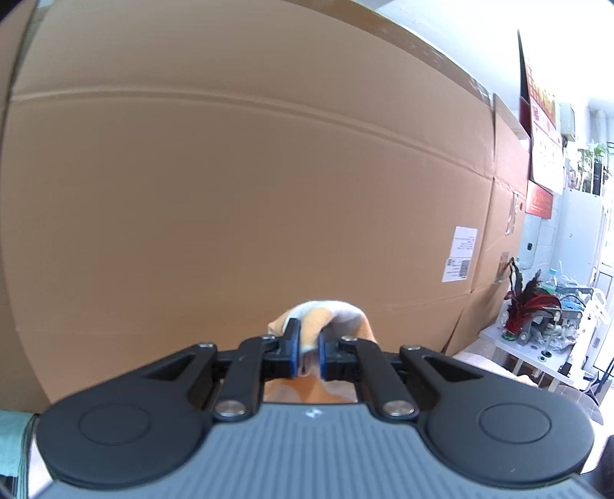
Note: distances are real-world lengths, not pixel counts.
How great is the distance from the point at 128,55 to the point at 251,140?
14.2cm

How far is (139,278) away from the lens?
21.0 centimetres

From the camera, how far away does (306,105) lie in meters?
0.24

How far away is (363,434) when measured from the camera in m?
0.05

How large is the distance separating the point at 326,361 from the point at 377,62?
1.022ft

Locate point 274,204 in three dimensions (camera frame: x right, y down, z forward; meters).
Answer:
(-0.037, -0.045, 0.253)

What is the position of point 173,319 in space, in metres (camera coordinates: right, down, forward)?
(-0.131, 0.059, 0.236)

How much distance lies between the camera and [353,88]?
10.19 inches

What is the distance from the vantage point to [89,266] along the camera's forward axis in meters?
0.18

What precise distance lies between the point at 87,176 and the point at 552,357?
0.88 meters

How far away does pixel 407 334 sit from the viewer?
41.9 cm

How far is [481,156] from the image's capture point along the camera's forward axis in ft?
1.29

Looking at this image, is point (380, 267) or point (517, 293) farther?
point (517, 293)

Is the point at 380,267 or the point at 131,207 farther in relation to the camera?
the point at 380,267

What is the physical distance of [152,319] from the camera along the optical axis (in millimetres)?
226

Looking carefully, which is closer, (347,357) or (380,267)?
(347,357)

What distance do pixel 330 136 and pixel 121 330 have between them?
27.1 cm

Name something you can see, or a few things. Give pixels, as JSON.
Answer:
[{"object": "cuff", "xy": [326, 318]}]
